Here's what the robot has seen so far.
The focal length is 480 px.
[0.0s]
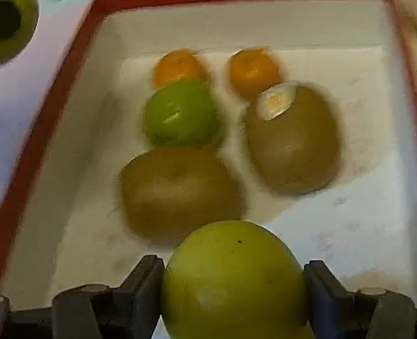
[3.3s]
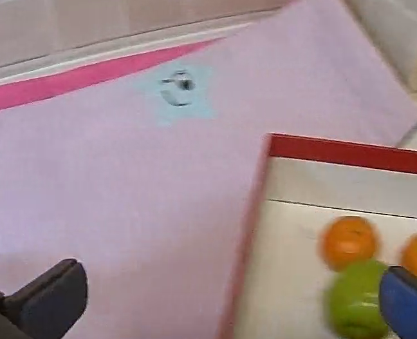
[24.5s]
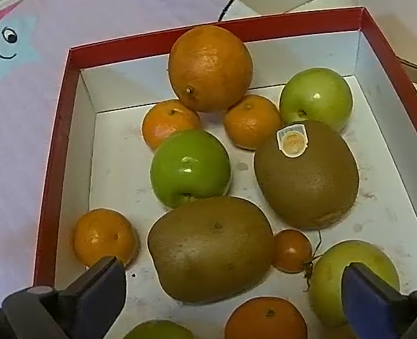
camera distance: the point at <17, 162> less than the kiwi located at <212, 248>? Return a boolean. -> False
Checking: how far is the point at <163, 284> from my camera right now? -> 250 mm
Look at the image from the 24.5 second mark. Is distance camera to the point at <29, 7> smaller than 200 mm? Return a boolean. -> False
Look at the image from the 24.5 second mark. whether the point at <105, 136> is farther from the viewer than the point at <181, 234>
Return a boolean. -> True
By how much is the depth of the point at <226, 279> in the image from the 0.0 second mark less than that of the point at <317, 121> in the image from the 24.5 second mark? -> 166 mm
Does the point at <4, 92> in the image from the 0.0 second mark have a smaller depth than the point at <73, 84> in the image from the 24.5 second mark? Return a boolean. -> False
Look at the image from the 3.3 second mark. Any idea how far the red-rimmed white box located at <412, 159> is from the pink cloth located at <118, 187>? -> 226 mm
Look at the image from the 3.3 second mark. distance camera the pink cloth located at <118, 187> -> 385 mm
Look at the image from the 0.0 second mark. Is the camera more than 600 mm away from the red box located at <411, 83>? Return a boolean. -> False
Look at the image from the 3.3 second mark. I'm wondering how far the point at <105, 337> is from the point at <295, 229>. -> 154 mm
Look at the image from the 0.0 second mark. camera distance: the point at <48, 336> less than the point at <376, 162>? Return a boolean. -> True
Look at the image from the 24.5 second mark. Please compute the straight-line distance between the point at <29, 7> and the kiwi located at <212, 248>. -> 352 mm
